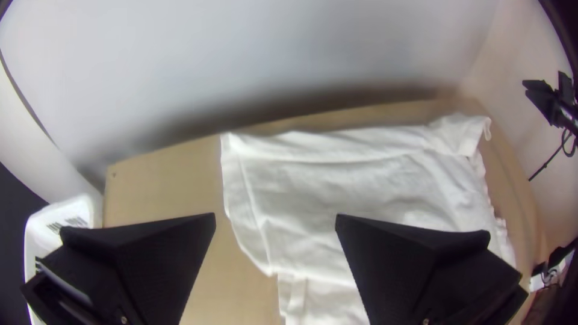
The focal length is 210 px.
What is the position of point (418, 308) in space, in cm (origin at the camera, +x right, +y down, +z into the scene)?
(4.5, 4.4, 4.2)

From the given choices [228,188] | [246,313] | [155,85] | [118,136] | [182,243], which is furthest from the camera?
[118,136]

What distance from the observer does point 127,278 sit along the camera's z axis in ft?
0.137

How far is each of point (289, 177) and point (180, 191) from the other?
0.168 m

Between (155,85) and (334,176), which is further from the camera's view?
(155,85)

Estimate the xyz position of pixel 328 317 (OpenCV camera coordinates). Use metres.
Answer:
(0.065, 0.181, 0.195)

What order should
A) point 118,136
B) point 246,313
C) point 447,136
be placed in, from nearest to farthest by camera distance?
point 246,313 < point 447,136 < point 118,136

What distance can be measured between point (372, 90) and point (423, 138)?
0.353m

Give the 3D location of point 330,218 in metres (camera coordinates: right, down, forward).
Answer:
(0.077, 0.072, 0.273)

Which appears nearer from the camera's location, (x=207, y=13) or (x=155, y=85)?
(x=207, y=13)

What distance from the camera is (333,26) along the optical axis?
1.345ft

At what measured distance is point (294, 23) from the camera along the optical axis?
1.277 ft

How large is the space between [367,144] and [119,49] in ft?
1.813

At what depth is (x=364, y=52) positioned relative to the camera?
19.35 inches

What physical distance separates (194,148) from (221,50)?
0.791ft

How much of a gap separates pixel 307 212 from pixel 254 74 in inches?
14.76

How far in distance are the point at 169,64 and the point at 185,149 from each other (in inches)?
9.05

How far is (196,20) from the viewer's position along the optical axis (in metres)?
0.327

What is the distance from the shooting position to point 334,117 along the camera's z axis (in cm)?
38.0

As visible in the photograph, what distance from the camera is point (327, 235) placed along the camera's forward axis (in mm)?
259

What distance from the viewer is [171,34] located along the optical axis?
1.095 feet

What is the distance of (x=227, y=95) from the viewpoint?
52.3cm
